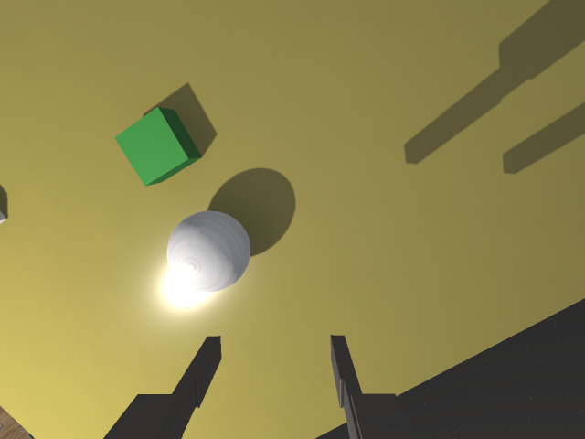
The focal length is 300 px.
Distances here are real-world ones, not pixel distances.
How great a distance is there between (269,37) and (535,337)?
2.203ft

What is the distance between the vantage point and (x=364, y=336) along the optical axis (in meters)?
0.283

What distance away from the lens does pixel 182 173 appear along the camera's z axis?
270 mm

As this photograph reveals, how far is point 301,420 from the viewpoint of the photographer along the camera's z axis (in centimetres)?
32.0

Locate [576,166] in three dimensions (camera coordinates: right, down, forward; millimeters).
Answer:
(210, -39, 220)

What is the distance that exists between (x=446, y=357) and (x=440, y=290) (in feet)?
0.224

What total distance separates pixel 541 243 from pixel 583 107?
10.2 cm

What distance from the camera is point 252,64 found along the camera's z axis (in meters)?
0.237

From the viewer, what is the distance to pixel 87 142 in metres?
0.277

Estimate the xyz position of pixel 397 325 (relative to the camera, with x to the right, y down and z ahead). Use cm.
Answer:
(9.7, 9.7, 27.5)

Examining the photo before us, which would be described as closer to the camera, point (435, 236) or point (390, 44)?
point (390, 44)

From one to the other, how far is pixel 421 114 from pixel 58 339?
0.446 meters

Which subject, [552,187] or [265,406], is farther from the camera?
[265,406]

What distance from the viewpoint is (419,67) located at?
220mm

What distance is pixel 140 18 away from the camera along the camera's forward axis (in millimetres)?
242

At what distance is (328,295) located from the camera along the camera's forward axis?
0.278 meters
